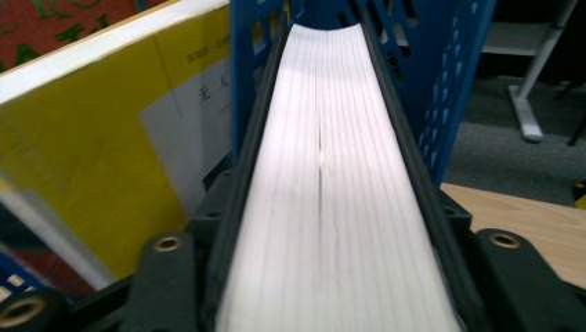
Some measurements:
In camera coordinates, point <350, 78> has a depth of 12.5 centimeters.
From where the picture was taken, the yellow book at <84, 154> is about 8.9 centimeters away.
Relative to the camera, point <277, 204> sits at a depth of 7.6 centimeters.
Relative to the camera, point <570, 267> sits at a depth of 26.7 centimeters.
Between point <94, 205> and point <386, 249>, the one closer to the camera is point <386, 249>.
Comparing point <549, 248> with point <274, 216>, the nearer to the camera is point <274, 216>.
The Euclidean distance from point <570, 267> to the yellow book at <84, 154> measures 36.9 centimeters.
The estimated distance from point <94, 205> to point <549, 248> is 36.3 centimeters.
